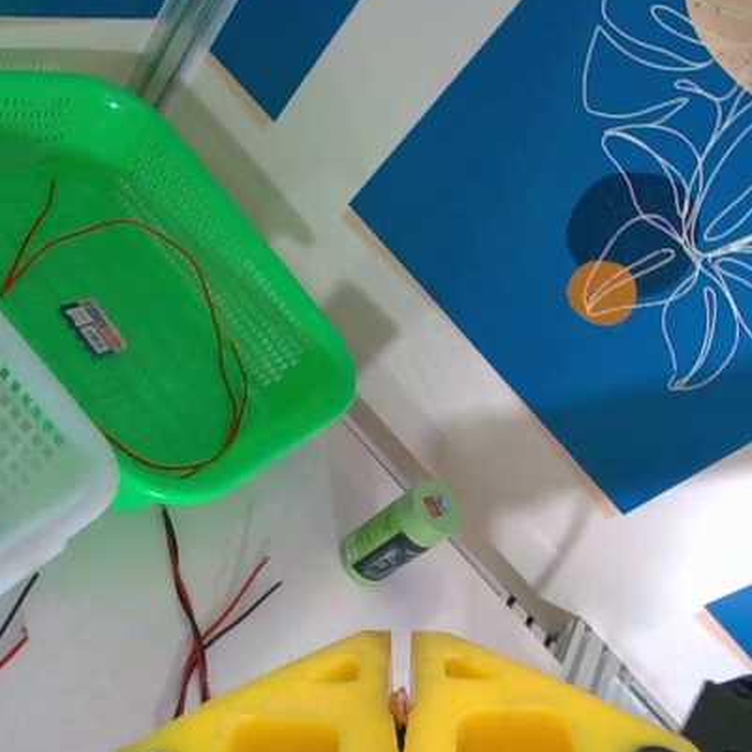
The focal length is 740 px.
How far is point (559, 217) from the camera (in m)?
0.655
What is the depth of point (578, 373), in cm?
70.5
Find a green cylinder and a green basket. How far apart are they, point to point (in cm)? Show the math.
Green cylinder: pixel (397, 531), depth ~ 59.9 cm
Green basket: pixel (284, 314), depth ~ 66.0 cm
Offset in the image plane ~ 20.7 cm
Depth offset = 66.0 - 59.9 = 6.1 cm
Straight-line distance = sqrt(offset in the image plane**2 + depth offset**2) = sqrt(20.7**2 + 6.1**2) = 21.6 cm
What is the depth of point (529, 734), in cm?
7.2
